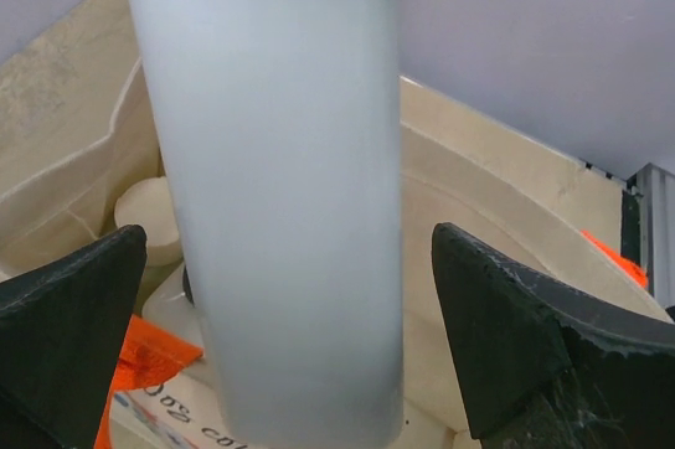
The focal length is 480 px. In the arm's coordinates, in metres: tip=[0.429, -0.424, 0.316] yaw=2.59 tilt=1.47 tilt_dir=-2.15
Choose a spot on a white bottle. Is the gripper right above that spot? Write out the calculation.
White bottle: at (267, 26)
Spot straight below the gripper: (287, 236)
Gap right in the image ~ -0.017 m
Gap up in the image ~ -0.007 m (measured in the arm's xy plane; from this camera angle, the point appears above the landing spot)
Image right, in the arm's axes = (cos(yaw), sin(yaw)) = (cos(2.59), sin(2.59)) = (-0.852, 0.524)
Image up, in the arm's axes = (-sin(yaw), cos(yaw)) = (-0.524, -0.852)
Move = gap right * image right + gap up * image up = -0.017 * (-0.852, 0.524) + (-0.007) * (-0.524, -0.852) = (0.018, -0.003) m
New position = tip + move = (0.429, -0.424) + (0.018, -0.003) = (0.447, -0.427) m
Distance to move = sqrt(0.018**2 + (-0.003)**2) = 0.018 m
Lined up (within 0.02 m)? 0.018 < 0.02, so yes
